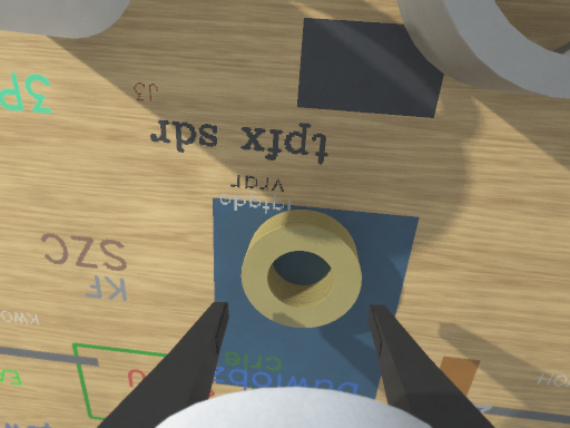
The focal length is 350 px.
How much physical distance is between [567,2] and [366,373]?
0.201 m

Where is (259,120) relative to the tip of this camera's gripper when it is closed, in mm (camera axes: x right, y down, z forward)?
(-17, -84, 3)

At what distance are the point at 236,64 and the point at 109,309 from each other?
15.9cm

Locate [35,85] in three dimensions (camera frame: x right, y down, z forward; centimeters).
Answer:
(-11.4, -5.9, 15.8)

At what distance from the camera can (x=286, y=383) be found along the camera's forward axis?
218mm

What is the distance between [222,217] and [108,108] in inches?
2.86

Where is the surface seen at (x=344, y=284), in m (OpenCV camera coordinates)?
(0.028, 0.033, 0.163)

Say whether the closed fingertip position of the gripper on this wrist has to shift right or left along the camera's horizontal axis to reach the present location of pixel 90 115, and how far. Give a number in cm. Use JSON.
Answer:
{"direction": "left", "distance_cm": 9.6}

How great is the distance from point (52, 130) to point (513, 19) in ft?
0.673

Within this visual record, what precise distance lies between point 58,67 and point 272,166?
10.5cm

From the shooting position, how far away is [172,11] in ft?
0.465

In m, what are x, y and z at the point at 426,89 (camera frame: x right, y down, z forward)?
(0.059, -0.052, 0.145)

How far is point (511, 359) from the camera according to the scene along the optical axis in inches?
7.70

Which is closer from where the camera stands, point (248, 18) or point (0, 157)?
point (248, 18)

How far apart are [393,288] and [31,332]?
0.224 m

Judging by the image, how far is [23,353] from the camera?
0.228 meters

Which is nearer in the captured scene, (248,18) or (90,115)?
(248,18)

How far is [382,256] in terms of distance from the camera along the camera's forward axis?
0.177 m

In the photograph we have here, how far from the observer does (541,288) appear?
0.176m

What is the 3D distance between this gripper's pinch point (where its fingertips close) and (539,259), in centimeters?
12.3

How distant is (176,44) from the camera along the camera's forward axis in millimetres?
146

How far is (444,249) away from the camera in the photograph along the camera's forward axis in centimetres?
17.3

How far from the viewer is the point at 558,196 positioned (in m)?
0.158
